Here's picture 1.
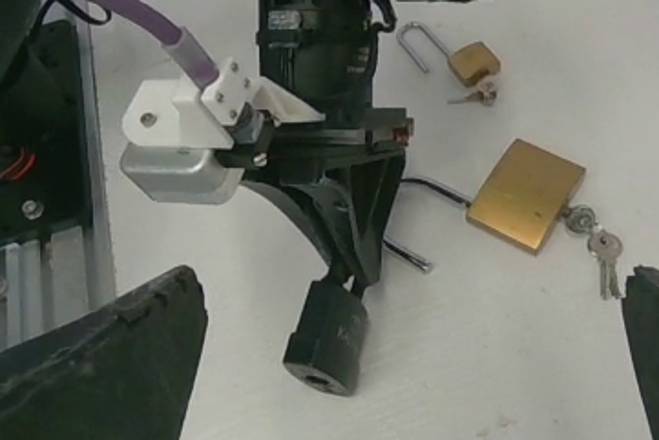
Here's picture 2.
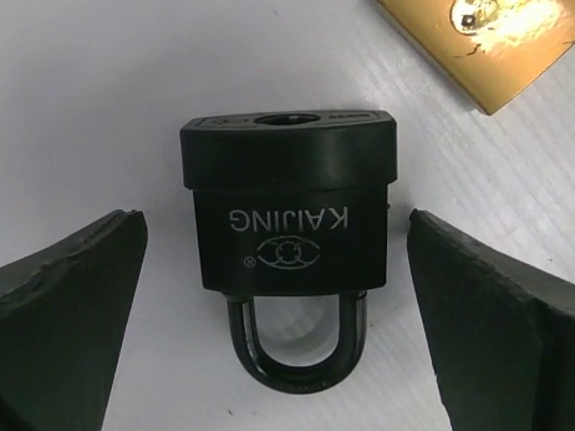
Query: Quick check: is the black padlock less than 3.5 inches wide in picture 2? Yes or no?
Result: yes
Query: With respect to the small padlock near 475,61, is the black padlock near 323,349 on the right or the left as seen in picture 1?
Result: left
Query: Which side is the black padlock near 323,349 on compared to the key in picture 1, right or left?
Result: left
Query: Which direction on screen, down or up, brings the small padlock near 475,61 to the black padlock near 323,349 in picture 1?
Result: down
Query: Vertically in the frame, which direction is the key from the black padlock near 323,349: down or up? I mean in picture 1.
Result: up
